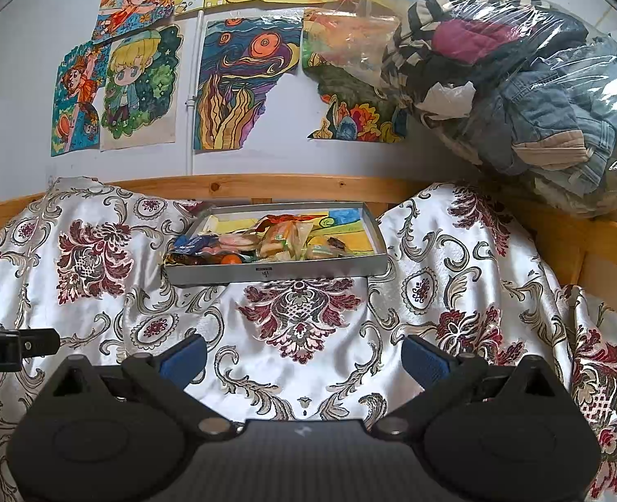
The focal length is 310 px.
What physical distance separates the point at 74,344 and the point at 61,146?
0.781 metres

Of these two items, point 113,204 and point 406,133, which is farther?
point 406,133

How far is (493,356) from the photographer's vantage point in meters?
0.222

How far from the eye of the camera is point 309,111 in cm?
68.0

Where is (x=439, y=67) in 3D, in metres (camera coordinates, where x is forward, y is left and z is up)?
(0.380, -0.204, 0.287)

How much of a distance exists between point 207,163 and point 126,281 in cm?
40.4

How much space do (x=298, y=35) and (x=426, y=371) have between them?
79.1 centimetres

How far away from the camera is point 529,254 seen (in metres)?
0.373

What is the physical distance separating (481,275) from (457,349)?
10.1 centimetres

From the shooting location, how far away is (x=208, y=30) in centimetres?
61.8

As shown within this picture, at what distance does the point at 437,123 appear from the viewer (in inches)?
19.23

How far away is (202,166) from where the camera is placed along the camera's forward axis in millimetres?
718

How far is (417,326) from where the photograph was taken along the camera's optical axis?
1.184 feet

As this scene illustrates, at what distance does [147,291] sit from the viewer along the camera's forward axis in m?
0.431

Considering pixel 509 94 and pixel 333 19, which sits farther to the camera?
pixel 333 19

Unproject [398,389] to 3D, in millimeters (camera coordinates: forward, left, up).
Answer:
(279, -93, -140)

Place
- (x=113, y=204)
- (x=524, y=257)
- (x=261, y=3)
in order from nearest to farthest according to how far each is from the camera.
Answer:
(x=524, y=257), (x=113, y=204), (x=261, y=3)

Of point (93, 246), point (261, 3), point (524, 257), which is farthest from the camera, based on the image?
point (261, 3)

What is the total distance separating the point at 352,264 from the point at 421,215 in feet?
0.587

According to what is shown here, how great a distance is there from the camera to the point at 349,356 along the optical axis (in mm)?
333

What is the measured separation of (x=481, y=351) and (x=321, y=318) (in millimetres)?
206

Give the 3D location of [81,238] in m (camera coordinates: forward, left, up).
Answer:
(0.411, 0.383, 0.026)

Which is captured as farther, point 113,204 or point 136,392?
point 113,204
